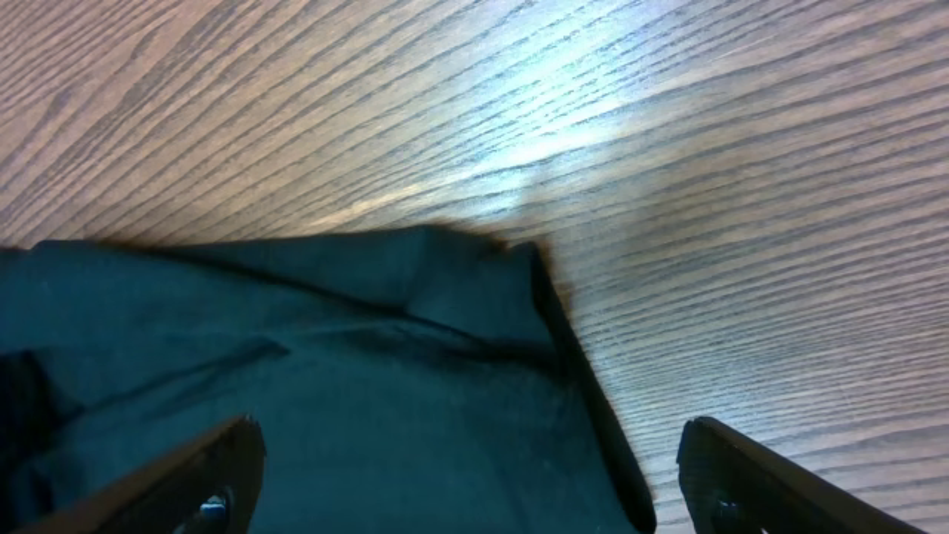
Measured against the claw, the dark cloth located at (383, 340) lies left.
The dark cloth lies ahead of the gripper tips, along the gripper axis, by 14cm.
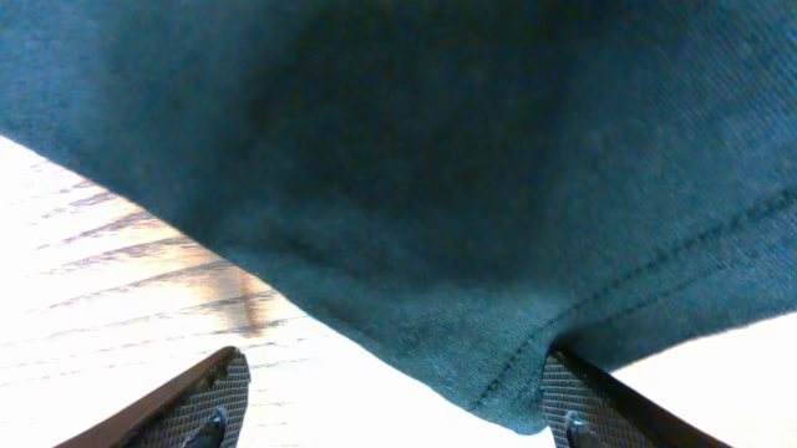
Measured against the claw, the cloth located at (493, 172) lies right.
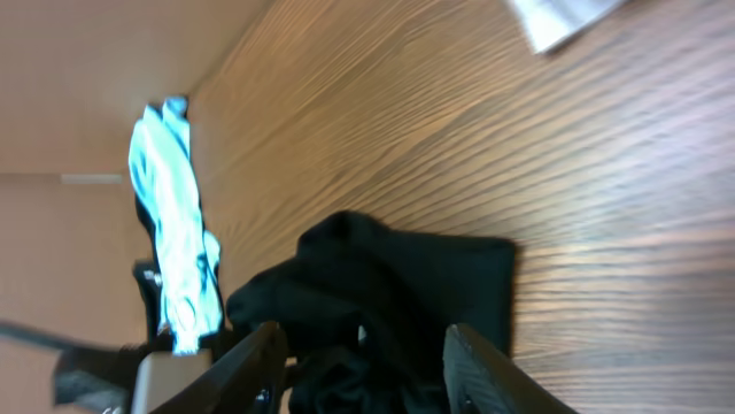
Measured against the claw, the dark cloth located at (399, 283) lies right.
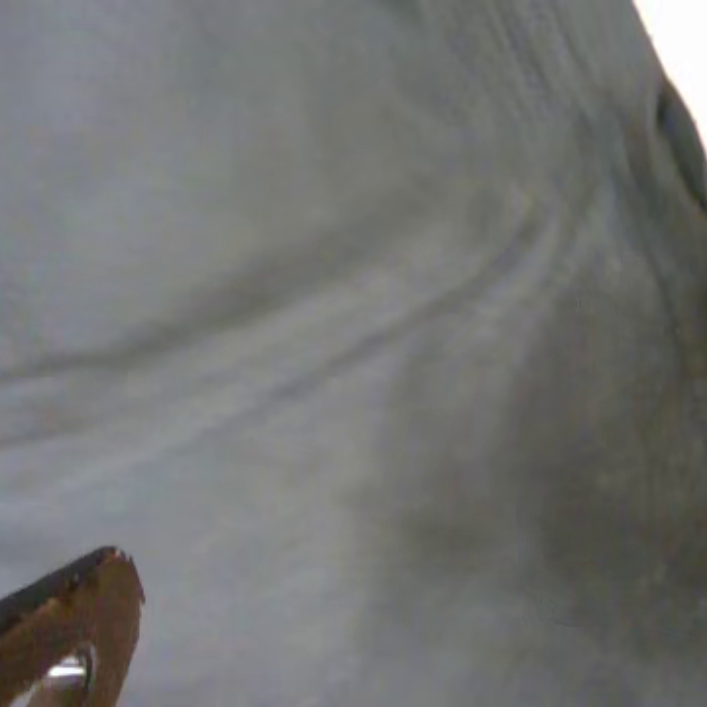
Measured against the claw, the cloth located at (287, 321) lies left.
